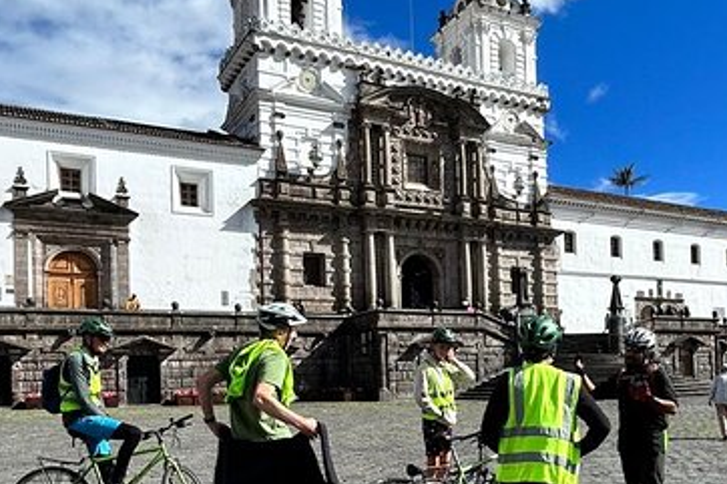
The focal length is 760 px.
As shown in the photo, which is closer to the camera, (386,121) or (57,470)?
(57,470)

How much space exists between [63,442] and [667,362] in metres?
32.7

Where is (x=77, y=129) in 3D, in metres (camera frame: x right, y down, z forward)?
(-10.97, -4.32, 30.77)

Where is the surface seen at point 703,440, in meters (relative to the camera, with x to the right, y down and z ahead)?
(6.88, 4.01, 14.70)

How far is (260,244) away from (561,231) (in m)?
16.6

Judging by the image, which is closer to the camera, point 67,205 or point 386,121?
point 67,205

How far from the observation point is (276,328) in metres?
5.21

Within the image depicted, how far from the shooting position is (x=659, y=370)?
6532 mm

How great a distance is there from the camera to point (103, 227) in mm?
30385

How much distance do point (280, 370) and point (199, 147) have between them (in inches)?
1128

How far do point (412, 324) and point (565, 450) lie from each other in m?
25.9

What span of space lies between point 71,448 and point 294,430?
39.2 feet

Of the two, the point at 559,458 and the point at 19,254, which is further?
the point at 19,254

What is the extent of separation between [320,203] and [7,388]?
47.0 feet

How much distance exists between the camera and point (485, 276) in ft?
124

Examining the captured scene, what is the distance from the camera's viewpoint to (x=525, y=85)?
41538 millimetres

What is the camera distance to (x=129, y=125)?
3178cm

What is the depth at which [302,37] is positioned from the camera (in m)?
35.2

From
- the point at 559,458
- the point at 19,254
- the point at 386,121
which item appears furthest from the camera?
the point at 386,121

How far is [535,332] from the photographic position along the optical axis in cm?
461

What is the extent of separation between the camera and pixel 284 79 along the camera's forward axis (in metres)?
34.8

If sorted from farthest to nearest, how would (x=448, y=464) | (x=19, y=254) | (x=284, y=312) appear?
1. (x=19, y=254)
2. (x=448, y=464)
3. (x=284, y=312)

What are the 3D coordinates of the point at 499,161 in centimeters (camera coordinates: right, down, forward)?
(721, -424, 3986)
